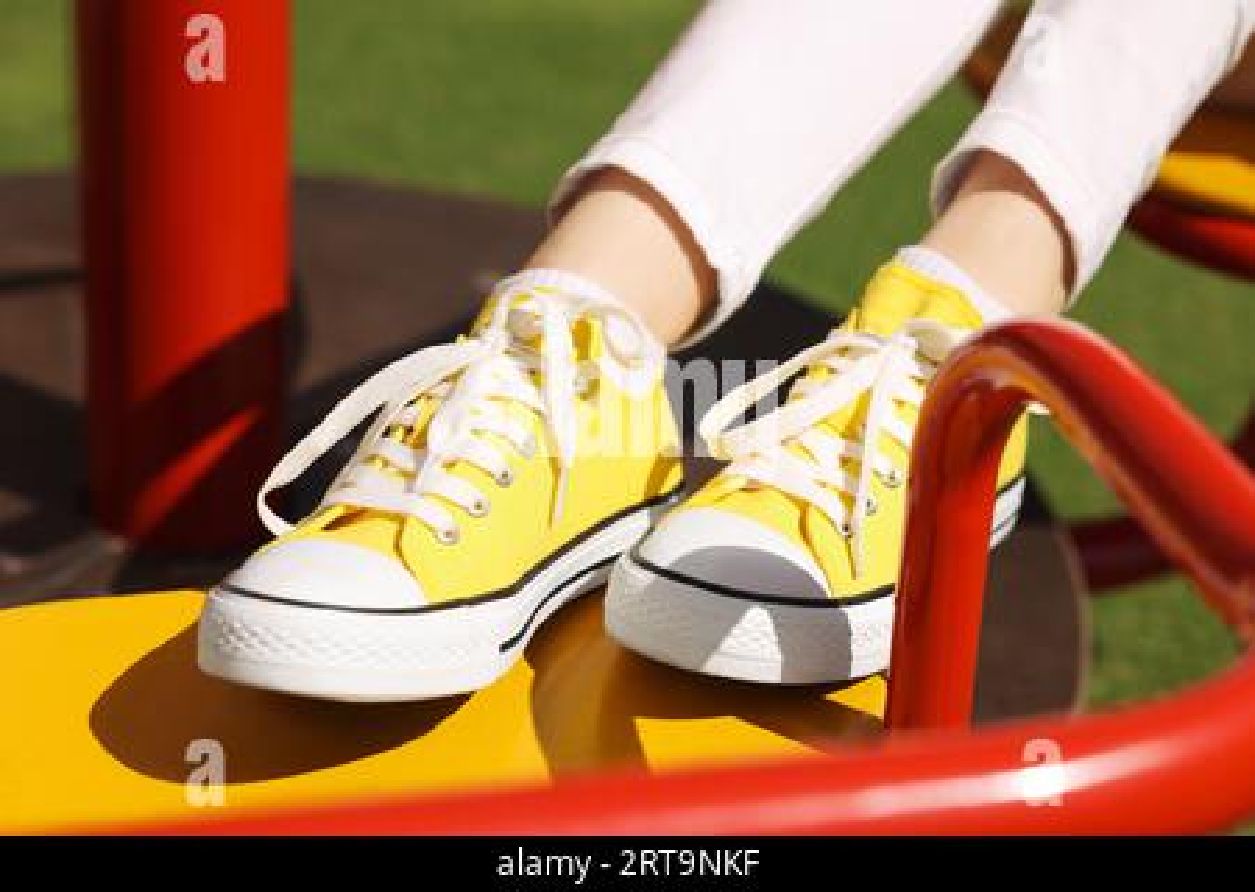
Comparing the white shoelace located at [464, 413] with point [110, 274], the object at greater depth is point [110, 274].
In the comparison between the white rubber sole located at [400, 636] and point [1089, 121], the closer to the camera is the white rubber sole located at [400, 636].
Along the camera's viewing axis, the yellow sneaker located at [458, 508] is 119 cm out.
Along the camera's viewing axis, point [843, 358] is 128 cm out.
